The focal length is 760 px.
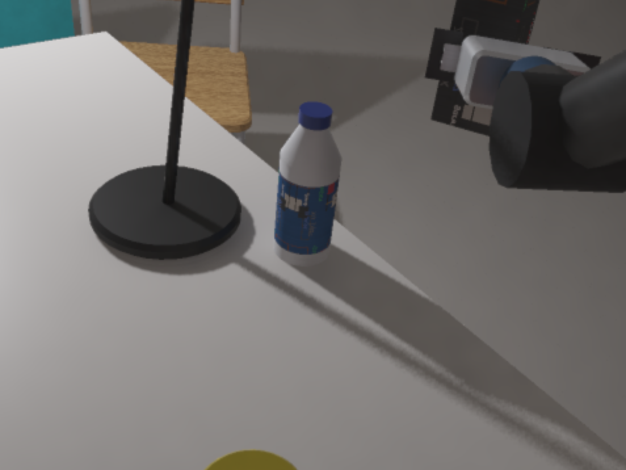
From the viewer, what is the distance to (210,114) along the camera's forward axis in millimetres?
1843

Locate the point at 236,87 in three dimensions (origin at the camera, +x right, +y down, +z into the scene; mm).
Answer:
(-191, -374, 1969)

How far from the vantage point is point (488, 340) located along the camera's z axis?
77.63 inches

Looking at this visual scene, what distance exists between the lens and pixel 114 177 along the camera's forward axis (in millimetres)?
827

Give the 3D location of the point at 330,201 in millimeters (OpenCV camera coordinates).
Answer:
(17, -32, 730)

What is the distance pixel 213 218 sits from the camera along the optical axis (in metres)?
0.79

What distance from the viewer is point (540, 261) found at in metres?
2.27

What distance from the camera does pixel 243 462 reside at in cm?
40.0

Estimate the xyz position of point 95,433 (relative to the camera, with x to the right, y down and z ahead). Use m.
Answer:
(-0.163, 0.150, 0.588)

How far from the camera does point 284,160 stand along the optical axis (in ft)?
2.33

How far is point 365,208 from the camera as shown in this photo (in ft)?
7.89

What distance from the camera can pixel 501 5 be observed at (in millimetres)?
708
